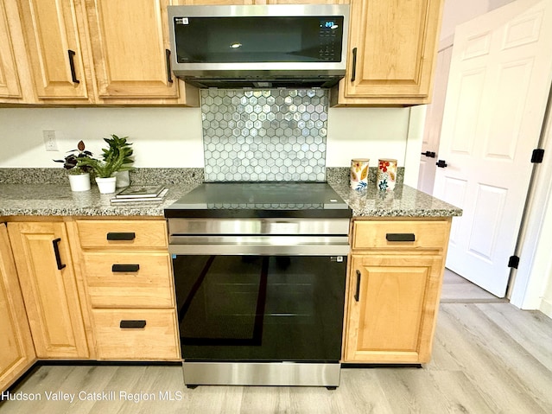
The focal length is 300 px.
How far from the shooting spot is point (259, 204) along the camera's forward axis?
1.34m

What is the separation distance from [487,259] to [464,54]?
1652 mm

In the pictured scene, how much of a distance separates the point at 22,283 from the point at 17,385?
54 centimetres

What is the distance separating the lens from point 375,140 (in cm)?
183

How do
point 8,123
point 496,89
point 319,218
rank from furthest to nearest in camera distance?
point 496,89, point 8,123, point 319,218

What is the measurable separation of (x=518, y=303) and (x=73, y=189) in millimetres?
2993

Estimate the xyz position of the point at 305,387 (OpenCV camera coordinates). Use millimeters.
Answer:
(148, 908, 1508)

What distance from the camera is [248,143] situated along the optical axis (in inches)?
71.5

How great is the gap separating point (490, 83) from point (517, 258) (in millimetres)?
1279

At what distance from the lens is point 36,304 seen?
1447 mm

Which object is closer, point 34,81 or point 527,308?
point 34,81

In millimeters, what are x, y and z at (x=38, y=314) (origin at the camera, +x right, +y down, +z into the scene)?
(-1153, 520, 1458)

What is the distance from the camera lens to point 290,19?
4.18ft

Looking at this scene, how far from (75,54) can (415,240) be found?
1.80 meters

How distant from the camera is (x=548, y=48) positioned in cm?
183

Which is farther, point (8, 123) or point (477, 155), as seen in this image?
point (477, 155)

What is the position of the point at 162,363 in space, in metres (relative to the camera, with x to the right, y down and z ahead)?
(-0.61, 0.85, 1.63)

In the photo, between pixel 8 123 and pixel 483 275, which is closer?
pixel 8 123

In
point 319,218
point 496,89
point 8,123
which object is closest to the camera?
point 319,218

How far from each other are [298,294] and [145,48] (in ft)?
4.41

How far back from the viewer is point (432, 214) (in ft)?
4.27

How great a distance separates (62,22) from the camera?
4.57 ft

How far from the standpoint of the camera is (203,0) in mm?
1367
